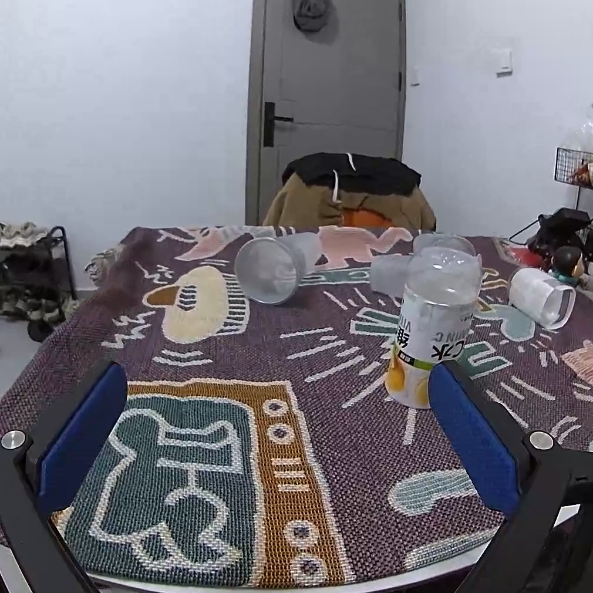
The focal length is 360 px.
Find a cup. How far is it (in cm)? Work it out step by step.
Pixel: (270, 268)
Edges: (275, 238), (283, 302)
Size in the image = √((283 - 275)² + (302 - 238)²) = 64 px
Real size ≈ 8.2 cm
Distance from the camera = focal length × real size / size in the image = 360 × 8.2 / 64 = 46.1 cm
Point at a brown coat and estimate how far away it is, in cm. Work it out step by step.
Pixel: (300, 205)
Edges: (273, 199), (431, 209)
Size in the image = √((431 - 273)² + (209 - 199)²) = 158 px
Real size ≈ 57.1 cm
Distance from the camera = focal length × real size / size in the image = 360 × 57.1 / 158 = 130.1 cm
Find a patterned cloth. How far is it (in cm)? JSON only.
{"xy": [260, 456], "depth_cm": 22.9}
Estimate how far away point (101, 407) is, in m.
0.085
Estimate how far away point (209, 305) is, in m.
0.453
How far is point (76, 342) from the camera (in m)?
0.302
